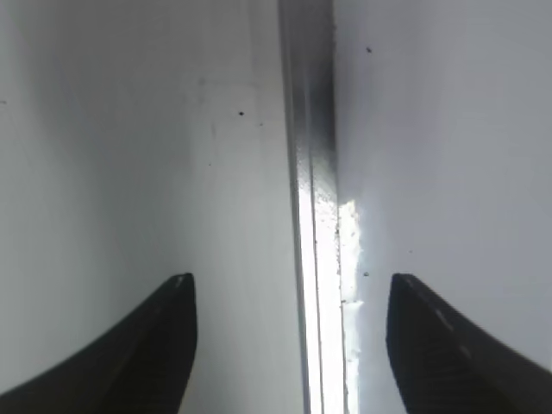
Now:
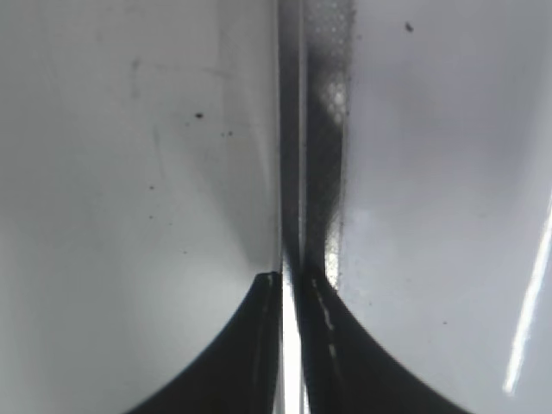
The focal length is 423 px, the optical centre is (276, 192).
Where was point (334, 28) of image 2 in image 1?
[312, 56]
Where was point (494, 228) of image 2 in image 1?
[430, 183]
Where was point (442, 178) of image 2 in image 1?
[389, 149]
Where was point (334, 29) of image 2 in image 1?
[312, 56]
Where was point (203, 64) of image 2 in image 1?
[234, 80]
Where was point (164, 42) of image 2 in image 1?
[210, 69]
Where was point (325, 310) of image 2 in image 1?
on the gripper
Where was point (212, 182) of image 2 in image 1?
[240, 156]
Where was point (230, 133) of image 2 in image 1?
[251, 123]
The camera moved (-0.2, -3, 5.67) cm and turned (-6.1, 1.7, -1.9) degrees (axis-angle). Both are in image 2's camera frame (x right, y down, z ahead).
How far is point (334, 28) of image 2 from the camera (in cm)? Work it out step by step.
Same point in image 1: (312, 56)
Lens distortion: small
Without the rotation = (312, 56) rotated by (6.1, -1.7, 1.9) degrees = (306, 6)
Parallax in x = 306 − 334 = -28 px
Pixels from centre = 306 − 276 = 30 px
Depth = (focal length × move right − pixels from centre × move ahead) / parallax = (423 × (-0.2) − 30 × 5.67) / (-28) = (-84.6 − 170.1) / (-28) = -254.7 / (-28) = 9.1 cm
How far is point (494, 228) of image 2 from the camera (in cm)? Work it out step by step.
Same point in image 1: (430, 183)
Lens distortion: small
Without the rotation = (430, 183) rotated by (6.1, -1.7, 1.9) degrees = (418, 143)
Parallax in y = 143 − 228 = -85 px
Pixels from centre = 143 − 192 = -49 px
Depth = (focal length × move down − pixels from centre × move ahead) / parallax = (423 × (-3) − (-49) × 5.67) / (-85) = (-1269 − (-277.83)) / (-85) = -991.17 / (-85) = 11.7 cm
